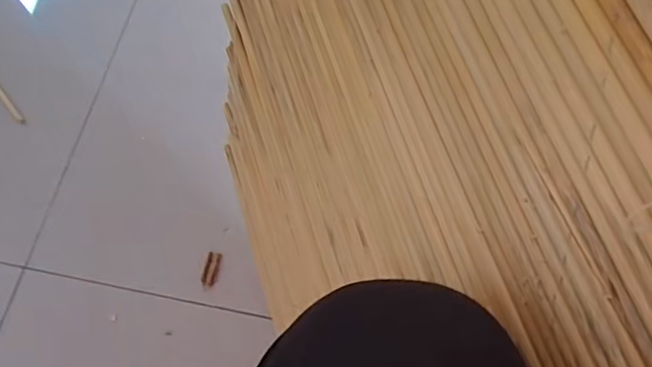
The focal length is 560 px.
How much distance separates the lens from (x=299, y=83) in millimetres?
454

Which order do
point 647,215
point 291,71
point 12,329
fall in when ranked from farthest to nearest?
point 12,329 → point 291,71 → point 647,215

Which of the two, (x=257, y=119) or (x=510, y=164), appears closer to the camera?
(x=510, y=164)

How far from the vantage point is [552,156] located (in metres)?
0.23

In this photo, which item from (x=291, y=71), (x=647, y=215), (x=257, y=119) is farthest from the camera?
(x=257, y=119)

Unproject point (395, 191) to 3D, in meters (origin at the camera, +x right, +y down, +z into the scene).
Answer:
(0.043, 0.005, 0.348)

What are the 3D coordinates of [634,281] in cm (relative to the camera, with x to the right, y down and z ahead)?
(11.4, 3.6, 20.7)

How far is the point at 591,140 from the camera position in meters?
0.21

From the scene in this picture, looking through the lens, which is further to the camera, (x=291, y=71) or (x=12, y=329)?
(x=12, y=329)

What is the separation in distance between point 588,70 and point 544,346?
125 mm

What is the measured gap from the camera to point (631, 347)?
0.21 meters

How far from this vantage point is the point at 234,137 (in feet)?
2.01

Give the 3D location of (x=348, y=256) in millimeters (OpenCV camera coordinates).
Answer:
(17, 55, 421)

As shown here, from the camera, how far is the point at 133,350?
2.022 feet

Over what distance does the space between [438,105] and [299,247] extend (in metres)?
0.24

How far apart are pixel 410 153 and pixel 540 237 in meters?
0.10

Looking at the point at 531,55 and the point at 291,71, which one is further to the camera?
the point at 291,71

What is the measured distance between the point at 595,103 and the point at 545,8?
0.04 m

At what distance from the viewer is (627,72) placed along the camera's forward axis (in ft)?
0.64

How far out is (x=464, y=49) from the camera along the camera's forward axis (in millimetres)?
268

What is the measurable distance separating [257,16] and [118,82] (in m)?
0.31

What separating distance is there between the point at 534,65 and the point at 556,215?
0.06 m

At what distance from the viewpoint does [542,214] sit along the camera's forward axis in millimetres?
242
